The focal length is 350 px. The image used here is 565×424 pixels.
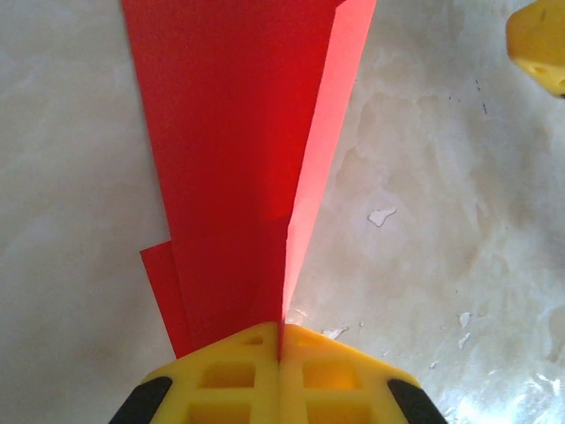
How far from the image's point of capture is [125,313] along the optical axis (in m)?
0.093

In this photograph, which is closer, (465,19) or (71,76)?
(71,76)

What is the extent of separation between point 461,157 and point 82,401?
191mm

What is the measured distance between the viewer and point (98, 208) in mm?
93

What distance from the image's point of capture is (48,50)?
0.300 ft

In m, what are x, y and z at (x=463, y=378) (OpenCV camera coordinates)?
(0.088, 0.077, 0.161)

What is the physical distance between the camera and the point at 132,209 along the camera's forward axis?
9.8 centimetres

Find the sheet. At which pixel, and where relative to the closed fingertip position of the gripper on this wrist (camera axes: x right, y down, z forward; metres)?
[221, 159], offset (-0.019, -0.052, 0.018)

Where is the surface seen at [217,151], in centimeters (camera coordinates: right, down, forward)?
(-1.9, -2.0, 11.2)

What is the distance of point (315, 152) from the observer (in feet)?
0.436

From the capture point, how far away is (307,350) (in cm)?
7.5

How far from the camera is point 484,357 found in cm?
17.1

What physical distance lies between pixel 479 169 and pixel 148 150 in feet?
0.570

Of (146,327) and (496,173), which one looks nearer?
(146,327)

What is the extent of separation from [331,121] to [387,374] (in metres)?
0.100

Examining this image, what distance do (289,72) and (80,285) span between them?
3.90 inches

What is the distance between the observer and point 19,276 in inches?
3.26

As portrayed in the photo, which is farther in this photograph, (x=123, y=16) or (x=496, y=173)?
(x=496, y=173)
